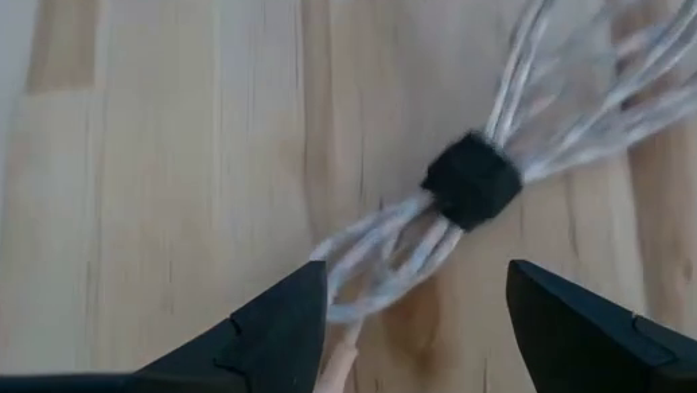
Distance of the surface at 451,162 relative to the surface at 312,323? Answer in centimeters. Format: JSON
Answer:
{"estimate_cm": 6}
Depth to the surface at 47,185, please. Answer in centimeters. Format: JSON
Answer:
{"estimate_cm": 18}
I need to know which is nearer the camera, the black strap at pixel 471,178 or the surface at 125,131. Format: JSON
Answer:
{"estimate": "black strap at pixel 471,178"}
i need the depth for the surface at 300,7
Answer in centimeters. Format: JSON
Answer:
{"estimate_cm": 16}
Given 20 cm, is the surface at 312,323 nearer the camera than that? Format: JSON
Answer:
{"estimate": true}
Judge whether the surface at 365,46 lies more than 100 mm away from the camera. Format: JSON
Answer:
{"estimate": true}
